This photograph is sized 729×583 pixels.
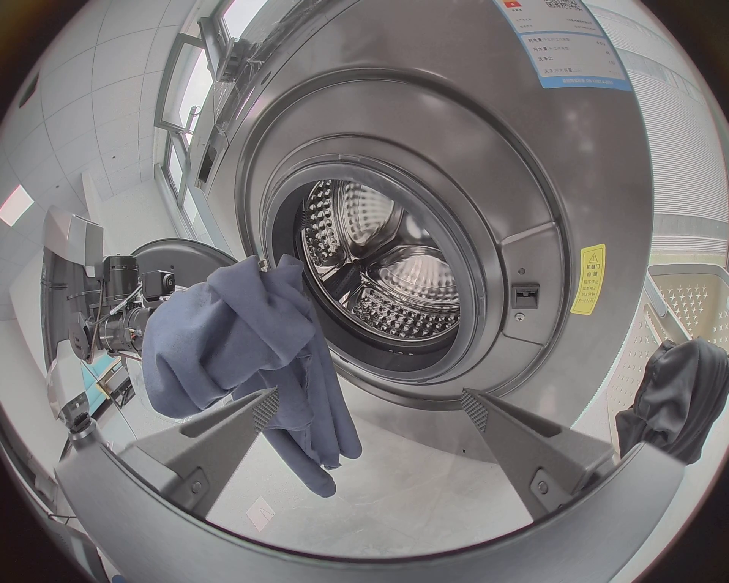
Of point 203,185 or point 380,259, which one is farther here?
point 380,259

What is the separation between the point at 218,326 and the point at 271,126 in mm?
205

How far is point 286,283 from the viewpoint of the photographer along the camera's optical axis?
0.165 meters

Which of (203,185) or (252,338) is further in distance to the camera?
(203,185)

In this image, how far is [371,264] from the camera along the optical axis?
598 millimetres

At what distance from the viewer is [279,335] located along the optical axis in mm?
140

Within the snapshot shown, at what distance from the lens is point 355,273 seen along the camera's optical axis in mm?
574

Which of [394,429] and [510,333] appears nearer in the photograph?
[510,333]

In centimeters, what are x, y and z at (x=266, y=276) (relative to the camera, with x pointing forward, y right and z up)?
(15.5, -8.2, 1.1)

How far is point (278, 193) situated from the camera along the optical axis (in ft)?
0.690

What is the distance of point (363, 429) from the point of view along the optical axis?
0.528 m

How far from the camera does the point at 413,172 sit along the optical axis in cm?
13.0

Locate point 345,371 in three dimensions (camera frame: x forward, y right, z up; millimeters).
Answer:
(402, -39, -173)

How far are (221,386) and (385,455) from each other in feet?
1.703

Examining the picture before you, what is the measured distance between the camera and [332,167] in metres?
0.156

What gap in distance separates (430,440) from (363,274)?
1.627ft

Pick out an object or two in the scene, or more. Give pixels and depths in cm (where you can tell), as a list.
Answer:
- blue garment (228, 341): 12.4 cm
- cream basket (695, 300)

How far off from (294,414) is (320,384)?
0.153 feet
